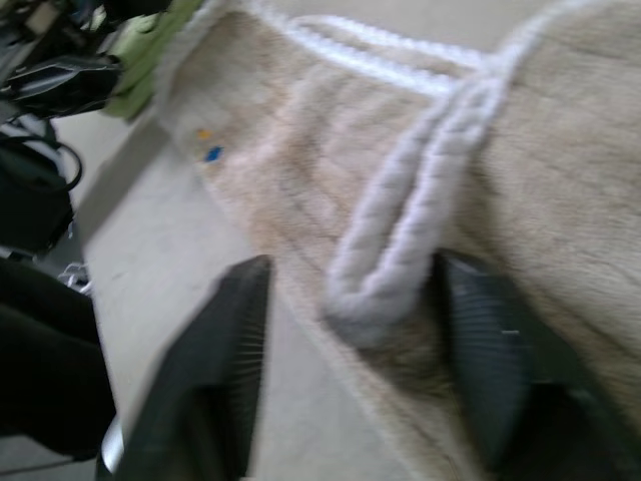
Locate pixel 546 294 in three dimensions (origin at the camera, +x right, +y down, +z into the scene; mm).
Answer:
(50, 11, 85)

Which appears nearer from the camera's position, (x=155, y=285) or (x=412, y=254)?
(x=412, y=254)

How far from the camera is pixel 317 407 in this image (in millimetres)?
109

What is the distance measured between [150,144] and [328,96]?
0.178 meters

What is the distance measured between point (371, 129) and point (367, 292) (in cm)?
6.5

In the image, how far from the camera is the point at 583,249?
0.084 m

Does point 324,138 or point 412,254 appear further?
point 324,138

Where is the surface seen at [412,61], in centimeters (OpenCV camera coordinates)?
(3.4, -6.5, 14.2)

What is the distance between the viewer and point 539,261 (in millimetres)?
88

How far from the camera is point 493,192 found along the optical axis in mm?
98

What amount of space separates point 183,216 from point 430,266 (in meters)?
0.157

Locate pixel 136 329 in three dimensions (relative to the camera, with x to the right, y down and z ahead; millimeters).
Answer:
(-92, 45, 199)

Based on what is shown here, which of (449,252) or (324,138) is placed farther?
(324,138)

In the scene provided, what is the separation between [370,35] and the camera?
0.542 ft

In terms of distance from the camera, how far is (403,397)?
0.291ft

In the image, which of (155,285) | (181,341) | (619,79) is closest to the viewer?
(181,341)

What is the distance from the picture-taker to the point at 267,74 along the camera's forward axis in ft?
0.646

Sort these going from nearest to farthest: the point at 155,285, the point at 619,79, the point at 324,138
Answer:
the point at 619,79 < the point at 324,138 < the point at 155,285

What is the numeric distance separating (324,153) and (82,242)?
23.2cm

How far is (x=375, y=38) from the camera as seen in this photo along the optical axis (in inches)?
6.40

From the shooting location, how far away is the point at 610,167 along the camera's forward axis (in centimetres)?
8.8

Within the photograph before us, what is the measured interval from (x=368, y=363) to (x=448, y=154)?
0.057 m

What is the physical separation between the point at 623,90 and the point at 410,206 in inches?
2.26
